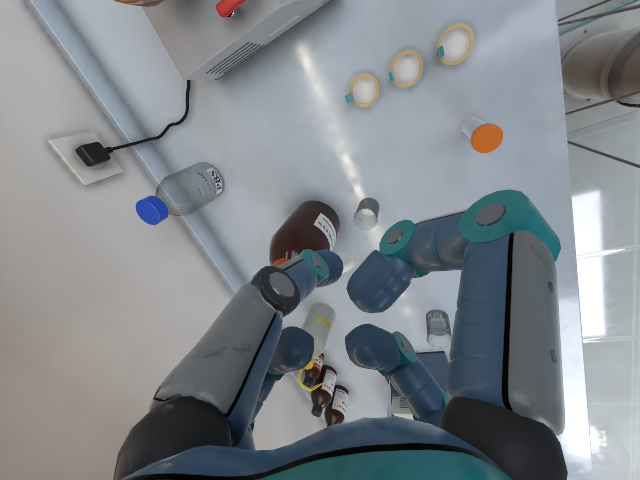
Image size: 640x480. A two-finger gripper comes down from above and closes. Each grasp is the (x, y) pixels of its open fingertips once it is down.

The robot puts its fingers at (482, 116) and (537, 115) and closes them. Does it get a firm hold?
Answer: No

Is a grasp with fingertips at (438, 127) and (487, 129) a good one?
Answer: No

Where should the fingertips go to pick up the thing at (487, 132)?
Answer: [[464, 151], [500, 116]]

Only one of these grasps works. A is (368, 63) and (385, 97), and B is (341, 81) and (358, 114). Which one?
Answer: B

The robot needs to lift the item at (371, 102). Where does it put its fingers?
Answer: [[346, 108], [382, 75]]

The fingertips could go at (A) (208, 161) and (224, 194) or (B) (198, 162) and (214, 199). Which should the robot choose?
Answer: A

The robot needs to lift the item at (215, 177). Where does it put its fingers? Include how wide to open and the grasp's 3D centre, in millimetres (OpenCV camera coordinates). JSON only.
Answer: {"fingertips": [[210, 158], [228, 195]], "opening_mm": 88, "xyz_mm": [-224, -140, 611]}

